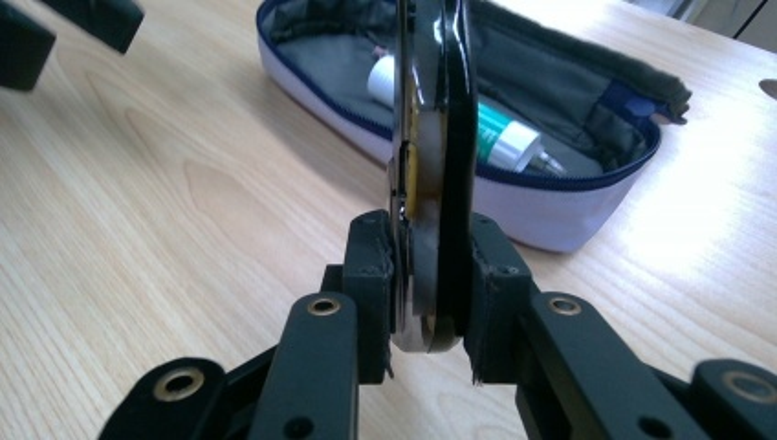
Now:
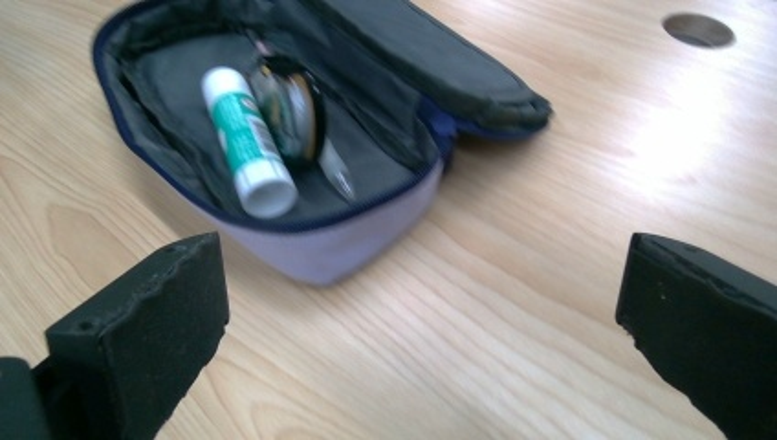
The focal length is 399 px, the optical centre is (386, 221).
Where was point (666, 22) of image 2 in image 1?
[762, 84]
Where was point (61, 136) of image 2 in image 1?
[192, 99]
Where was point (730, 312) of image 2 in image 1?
on the gripper
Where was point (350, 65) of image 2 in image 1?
[490, 74]
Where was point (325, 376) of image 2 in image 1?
hidden
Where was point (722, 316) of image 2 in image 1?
on the gripper
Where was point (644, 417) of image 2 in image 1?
out of view
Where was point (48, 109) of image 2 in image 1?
[176, 73]
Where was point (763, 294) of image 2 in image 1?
on the gripper
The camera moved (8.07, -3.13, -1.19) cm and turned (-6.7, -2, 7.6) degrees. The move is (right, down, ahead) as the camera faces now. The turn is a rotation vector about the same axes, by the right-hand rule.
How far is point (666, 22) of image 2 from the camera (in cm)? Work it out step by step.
Same point in image 1: (762, 84)
Lens distortion: small
Without the rotation = (762, 84) rotated by (6.7, 2, -7.6) degrees = (785, -32)
Parallax in x = 785 - 666 = 119 px
Pixels from centre = 785 - 386 = 399 px
Depth = (focal length * move right - pixels from centre * move ahead) / parallax = (399 * 8.07 - 399 * (-1.19)) / 119 = (3219.93 - (-474.81)) / 119 = 3694.74 / 119 = 31.0 cm
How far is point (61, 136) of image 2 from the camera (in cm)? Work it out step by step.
Same point in image 1: (192, 99)
Lens distortion: small
Without the rotation = (192, 99) rotated by (6.7, 2, -7.6) degrees = (184, 76)
Parallax in x = 184 - 61 = 123 px
Pixels from centre = 184 - 386 = -202 px
Depth = (focal length * move right - pixels from centre * move ahead) / parallax = (399 * 8.07 - (-202) * (-1.19)) / 123 = (3219.93 - 240.38) / 123 = 2979.55 / 123 = 24.2 cm
